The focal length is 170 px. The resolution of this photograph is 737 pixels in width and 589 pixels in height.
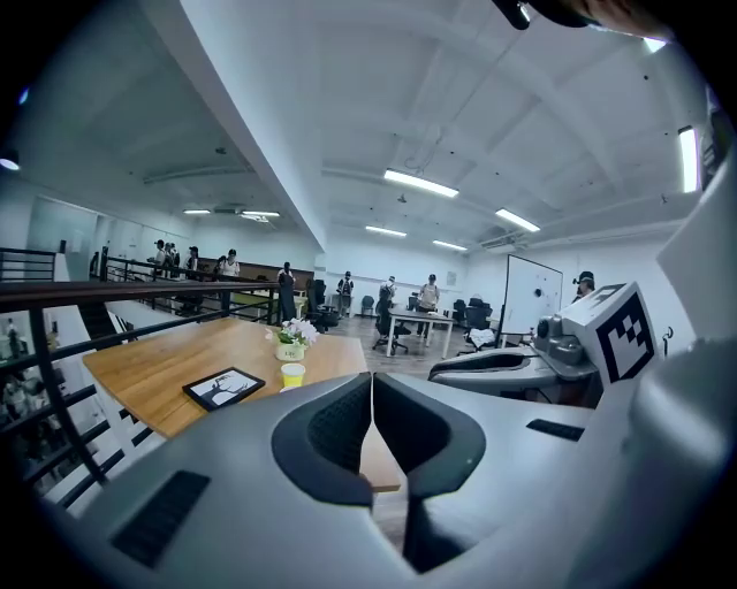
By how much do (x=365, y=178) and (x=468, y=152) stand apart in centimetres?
211.0

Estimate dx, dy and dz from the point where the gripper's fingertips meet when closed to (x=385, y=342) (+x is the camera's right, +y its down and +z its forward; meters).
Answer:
(0.318, 0.965, 3.257)

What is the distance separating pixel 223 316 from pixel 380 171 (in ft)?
12.361

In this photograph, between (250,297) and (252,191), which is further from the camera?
(252,191)

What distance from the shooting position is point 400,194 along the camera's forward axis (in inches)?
152.86

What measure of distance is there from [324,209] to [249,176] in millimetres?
2087

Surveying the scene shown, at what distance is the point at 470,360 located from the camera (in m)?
0.174

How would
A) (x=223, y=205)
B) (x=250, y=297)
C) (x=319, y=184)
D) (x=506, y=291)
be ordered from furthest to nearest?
(x=223, y=205), (x=319, y=184), (x=250, y=297), (x=506, y=291)

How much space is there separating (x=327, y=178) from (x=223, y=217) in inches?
178.21

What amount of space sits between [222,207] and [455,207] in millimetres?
7071

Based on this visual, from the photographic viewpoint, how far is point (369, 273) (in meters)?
5.957

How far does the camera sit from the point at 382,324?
10.323ft

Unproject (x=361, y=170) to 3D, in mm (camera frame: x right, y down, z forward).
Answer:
(-166, -2574, 3270)

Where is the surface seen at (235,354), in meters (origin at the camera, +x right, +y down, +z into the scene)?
(-0.563, 0.270, 0.605)

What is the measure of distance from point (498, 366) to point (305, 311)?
9.974 feet

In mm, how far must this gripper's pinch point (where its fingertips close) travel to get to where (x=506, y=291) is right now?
2196

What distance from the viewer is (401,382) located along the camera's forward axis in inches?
3.46

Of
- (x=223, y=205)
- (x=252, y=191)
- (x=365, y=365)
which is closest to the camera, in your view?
(x=365, y=365)

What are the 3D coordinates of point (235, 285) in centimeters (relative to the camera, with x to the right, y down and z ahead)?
(-116.7, -4.7, 130.6)

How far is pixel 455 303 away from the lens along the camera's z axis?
6045 mm

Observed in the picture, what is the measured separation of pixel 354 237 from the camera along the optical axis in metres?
5.906

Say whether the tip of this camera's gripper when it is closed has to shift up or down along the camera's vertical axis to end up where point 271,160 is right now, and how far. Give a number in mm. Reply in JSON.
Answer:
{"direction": "up", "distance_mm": 1346}

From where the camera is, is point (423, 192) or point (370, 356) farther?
point (423, 192)

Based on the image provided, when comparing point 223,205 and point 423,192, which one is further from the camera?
point 223,205

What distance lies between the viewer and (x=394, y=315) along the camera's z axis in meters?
2.925

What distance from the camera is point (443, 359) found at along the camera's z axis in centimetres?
300.4

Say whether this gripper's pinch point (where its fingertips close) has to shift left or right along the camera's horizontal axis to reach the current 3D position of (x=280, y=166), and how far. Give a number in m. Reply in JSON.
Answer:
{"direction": "left", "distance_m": 0.985}
